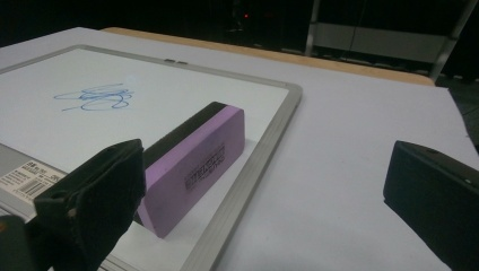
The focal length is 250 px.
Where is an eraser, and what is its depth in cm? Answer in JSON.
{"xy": [189, 159], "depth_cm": 16.4}
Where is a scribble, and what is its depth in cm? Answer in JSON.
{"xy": [106, 97], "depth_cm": 32.1}
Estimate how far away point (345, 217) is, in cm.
19.1
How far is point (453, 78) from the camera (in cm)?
193.0
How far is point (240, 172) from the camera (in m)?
0.218
